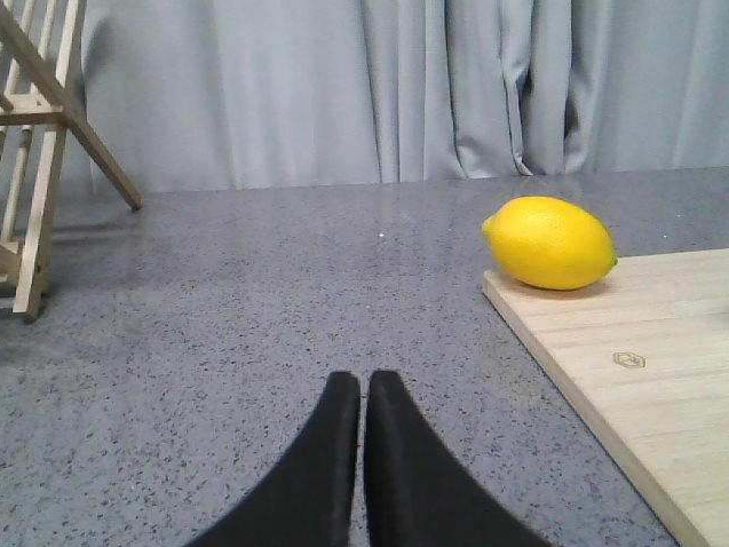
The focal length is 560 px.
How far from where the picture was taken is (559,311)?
38.1 centimetres

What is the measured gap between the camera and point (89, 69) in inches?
26.24

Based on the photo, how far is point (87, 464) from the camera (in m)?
0.29

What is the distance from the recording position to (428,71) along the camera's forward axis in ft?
2.28

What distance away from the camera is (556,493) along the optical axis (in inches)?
10.38

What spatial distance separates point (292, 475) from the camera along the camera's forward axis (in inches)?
3.02

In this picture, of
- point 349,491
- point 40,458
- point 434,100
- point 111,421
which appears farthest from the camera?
point 434,100

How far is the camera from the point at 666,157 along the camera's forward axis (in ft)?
2.58

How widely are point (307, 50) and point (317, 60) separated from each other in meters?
0.02

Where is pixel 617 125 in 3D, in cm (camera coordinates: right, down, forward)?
(35.0, -20.5, 78.0)

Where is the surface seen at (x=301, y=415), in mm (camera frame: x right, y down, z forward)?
(-35, 79, 319)

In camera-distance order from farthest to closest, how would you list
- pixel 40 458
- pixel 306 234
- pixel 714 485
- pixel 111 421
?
pixel 306 234, pixel 111 421, pixel 40 458, pixel 714 485

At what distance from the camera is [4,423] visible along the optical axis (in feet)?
1.06

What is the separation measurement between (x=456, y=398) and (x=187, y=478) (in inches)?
5.88

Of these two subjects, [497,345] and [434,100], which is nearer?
[497,345]

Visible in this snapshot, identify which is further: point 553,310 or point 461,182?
point 461,182

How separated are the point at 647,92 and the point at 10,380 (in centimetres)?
78.9

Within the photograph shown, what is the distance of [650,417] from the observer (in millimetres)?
283

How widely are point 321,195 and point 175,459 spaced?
0.47 meters

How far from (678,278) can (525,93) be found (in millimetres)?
384

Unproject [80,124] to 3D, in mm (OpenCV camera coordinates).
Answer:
(-259, -136, 514)

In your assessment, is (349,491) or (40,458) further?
(40,458)

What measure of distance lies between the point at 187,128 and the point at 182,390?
18.27 inches
